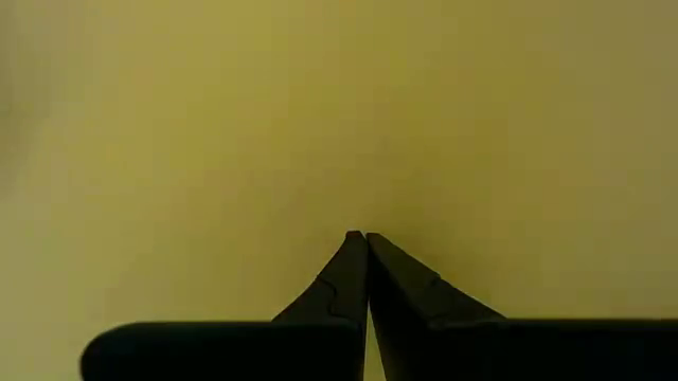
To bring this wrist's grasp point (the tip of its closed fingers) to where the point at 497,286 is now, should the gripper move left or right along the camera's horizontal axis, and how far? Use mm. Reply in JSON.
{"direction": "right", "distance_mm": 31}

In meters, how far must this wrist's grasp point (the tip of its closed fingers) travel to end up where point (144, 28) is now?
0.101

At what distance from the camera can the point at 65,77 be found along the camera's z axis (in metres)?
0.110

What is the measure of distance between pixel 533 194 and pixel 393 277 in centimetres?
4.6

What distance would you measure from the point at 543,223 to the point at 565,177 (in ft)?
0.045

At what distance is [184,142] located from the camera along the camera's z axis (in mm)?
103

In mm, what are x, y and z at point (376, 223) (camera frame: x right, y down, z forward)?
(11, 9, 96)

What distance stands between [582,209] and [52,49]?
16.7cm

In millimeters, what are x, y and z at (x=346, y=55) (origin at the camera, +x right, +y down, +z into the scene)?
(3, -40, 101)

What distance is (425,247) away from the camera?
0.094 metres

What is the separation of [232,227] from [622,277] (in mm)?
103

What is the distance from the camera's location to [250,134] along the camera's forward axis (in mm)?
101

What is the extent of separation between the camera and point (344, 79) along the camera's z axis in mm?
100

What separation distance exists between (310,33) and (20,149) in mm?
99

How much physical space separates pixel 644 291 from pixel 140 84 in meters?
0.151

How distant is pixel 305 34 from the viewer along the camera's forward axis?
0.103m

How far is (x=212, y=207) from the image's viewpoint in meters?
0.099

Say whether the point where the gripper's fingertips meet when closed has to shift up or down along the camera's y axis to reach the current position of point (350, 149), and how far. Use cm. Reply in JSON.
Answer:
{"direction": "up", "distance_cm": 3.0}

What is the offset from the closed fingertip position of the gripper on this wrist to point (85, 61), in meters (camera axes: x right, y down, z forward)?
(-0.091, -0.060, 0.001)

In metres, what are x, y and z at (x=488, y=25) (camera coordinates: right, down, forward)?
(0.044, -0.047, 0.098)

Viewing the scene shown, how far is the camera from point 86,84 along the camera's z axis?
0.356 ft

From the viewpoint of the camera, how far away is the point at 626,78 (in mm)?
92
